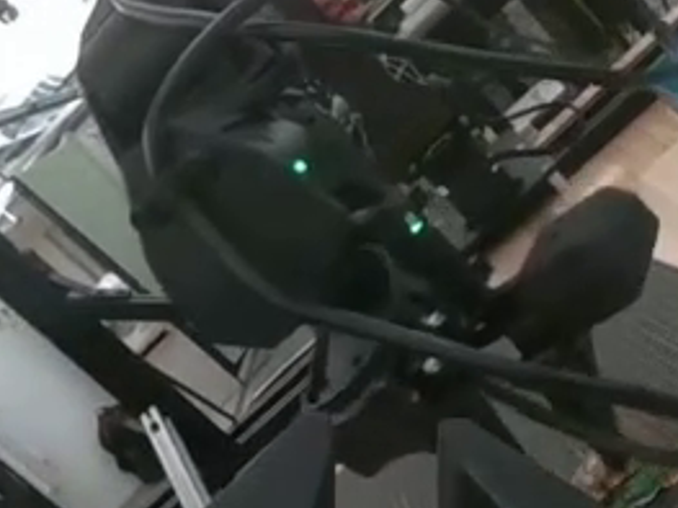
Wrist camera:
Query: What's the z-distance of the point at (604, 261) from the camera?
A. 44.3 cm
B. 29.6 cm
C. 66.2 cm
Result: B. 29.6 cm
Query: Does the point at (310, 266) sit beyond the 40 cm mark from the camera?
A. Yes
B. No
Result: B. No
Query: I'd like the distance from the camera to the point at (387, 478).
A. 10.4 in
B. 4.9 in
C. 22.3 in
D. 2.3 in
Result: C. 22.3 in
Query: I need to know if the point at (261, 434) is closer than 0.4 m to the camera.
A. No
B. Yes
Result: A. No
